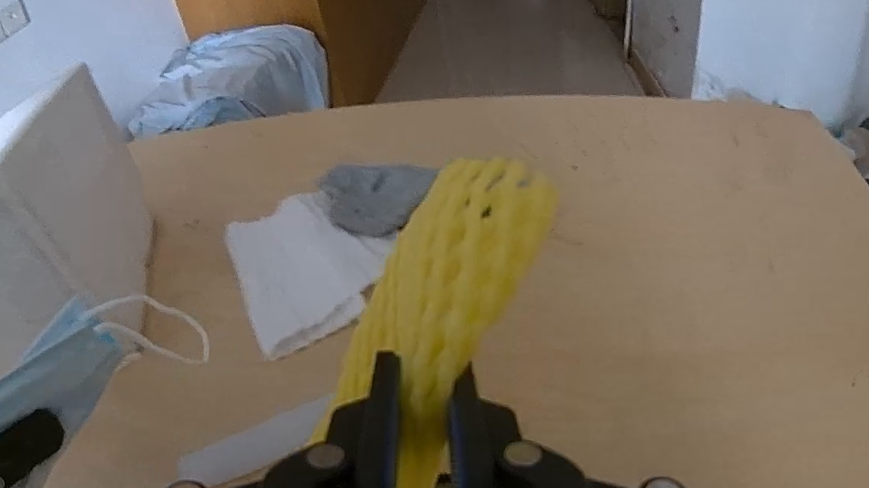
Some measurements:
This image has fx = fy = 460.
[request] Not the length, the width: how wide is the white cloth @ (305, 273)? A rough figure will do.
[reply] 93 mm
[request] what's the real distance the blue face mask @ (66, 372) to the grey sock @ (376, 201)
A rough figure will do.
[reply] 228 mm
